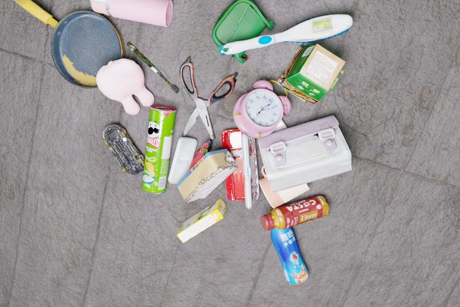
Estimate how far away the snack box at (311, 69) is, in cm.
91.1
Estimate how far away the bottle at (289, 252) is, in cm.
107.1
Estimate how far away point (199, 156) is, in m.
1.040
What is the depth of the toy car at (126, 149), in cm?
109.1
